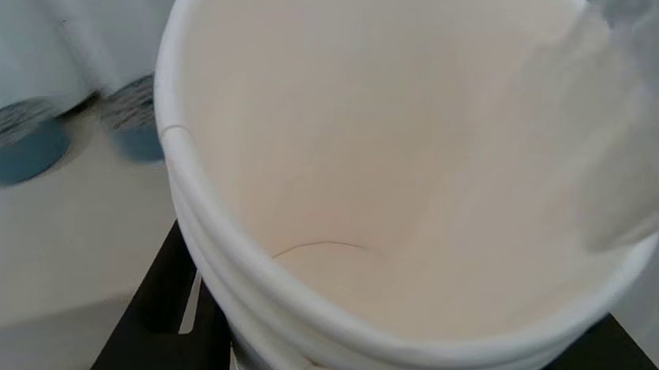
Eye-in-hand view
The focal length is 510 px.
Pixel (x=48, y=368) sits 49 cm from the camera.
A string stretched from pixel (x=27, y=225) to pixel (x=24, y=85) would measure 22 cm.
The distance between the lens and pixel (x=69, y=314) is 44 cm.
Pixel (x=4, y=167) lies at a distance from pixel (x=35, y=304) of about 22 cm.
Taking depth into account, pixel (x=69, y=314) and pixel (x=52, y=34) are 39 cm apart.
